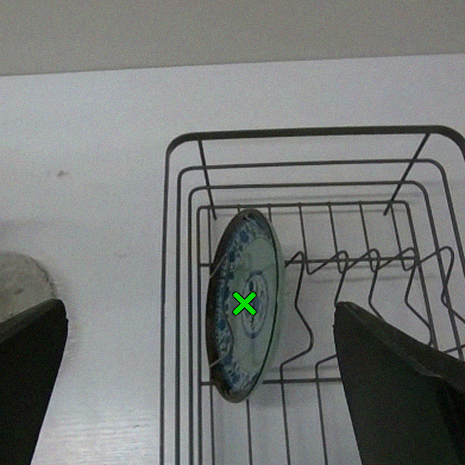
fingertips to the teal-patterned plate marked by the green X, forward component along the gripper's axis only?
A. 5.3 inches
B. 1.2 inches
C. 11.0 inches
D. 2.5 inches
A
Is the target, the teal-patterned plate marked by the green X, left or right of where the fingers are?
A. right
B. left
A
